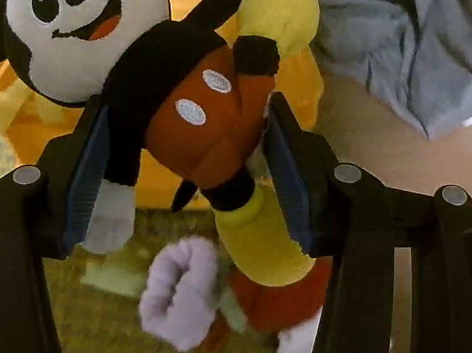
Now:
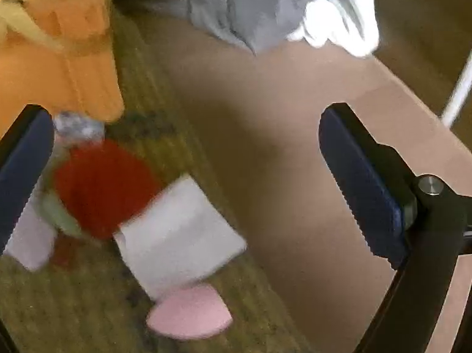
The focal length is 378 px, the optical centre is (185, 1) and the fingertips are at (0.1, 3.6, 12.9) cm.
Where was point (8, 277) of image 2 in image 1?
[152, 352]
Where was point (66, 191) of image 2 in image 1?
[245, 291]
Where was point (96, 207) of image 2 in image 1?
[270, 307]
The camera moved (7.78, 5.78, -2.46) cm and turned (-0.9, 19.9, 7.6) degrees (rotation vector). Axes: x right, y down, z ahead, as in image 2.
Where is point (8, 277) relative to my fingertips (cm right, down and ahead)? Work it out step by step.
Same point in image 1: (152, 352)
Lens distortion: too large to triangulate
Estimated depth ≈ 20.3 cm
Right of the camera ≈ -13.3 cm
Down from the camera ≈ 20.8 cm
From the fingertips = (right, down, depth) − fingertips = (-13.3, 20.8, 20.3) − (0.1, 3.6, 12.9) = (-13.4, 17.2, 7.4) cm
Between the fingers? no
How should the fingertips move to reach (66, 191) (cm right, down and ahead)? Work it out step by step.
Same point in image 1: (245, 291)
Lens distortion: too large to triangulate
Estimated depth ≈ 22.8 cm
Right of the camera ≈ -8.3 cm
Down from the camera ≈ 13.1 cm
From the fingertips = (right, down, depth) − fingertips = (-8.3, 13.1, 22.8) − (0.1, 3.6, 12.9) = (-8.4, 9.5, 9.9) cm
Between the fingers? no
